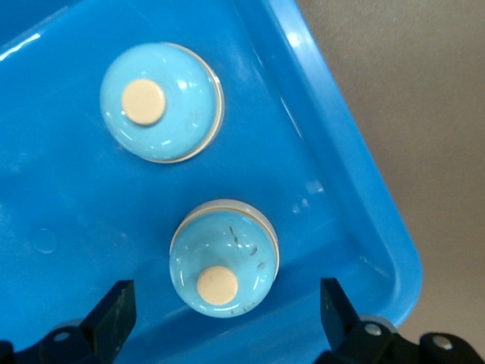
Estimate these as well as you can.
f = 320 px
Measured from the camera, the pale blue bell is 16 cm away.
